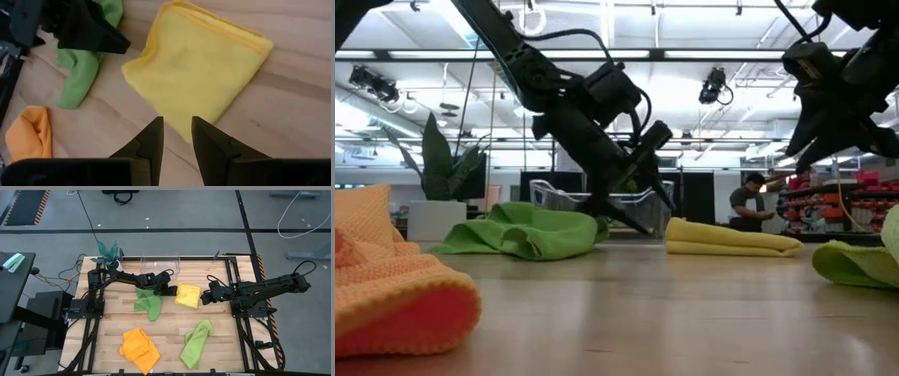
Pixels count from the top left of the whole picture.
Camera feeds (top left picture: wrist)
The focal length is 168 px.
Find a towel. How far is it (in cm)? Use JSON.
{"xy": [196, 61], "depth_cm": 23.1}
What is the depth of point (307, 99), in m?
0.164
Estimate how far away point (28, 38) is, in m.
0.157
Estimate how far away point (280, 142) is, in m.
0.170
